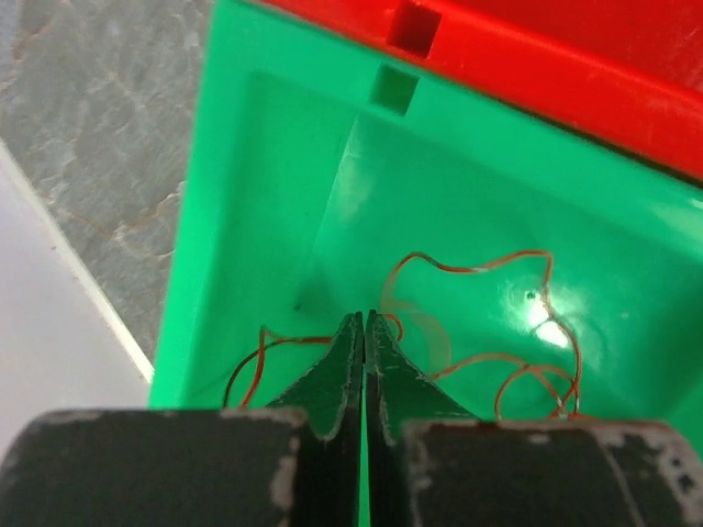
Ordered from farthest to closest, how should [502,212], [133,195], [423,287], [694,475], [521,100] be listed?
[133,195] → [423,287] → [502,212] → [521,100] → [694,475]

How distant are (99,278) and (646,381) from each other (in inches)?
9.39

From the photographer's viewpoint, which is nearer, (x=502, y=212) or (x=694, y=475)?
(x=694, y=475)

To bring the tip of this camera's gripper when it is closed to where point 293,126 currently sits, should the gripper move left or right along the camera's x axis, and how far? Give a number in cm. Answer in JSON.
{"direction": "left", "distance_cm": 1.8}

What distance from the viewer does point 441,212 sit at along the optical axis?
163mm

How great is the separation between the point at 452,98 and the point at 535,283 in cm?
10.4

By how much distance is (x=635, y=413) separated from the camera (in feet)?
0.553

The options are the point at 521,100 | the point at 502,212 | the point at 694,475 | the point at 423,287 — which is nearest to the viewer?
the point at 694,475

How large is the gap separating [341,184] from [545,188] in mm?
100

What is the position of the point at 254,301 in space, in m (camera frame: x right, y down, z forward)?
(-0.029, 0.011, 0.142)

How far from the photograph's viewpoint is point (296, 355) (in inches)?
7.16

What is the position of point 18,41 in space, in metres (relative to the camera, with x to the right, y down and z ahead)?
(-0.133, -0.089, 0.193)

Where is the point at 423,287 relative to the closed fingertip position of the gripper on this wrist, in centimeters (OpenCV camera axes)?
(2.3, -1.1, 2.7)

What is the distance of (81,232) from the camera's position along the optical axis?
8.77 inches

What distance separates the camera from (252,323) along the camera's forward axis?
5.88 inches

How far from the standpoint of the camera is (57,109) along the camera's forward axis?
200 millimetres

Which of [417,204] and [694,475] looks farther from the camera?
[417,204]

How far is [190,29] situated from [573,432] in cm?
18.1

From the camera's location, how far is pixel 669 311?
151 millimetres

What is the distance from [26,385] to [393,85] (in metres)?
0.277

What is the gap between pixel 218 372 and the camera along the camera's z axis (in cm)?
13.7

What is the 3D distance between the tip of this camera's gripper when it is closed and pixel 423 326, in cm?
4.1

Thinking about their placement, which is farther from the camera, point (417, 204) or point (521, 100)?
point (417, 204)

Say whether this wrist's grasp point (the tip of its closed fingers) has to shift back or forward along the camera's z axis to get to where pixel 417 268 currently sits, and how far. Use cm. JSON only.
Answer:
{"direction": "forward", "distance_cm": 2.5}

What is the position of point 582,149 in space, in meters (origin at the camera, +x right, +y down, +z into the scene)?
(0.037, -0.018, 0.073)

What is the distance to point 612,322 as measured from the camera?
6.24 inches

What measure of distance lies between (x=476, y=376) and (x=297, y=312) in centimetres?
7.6
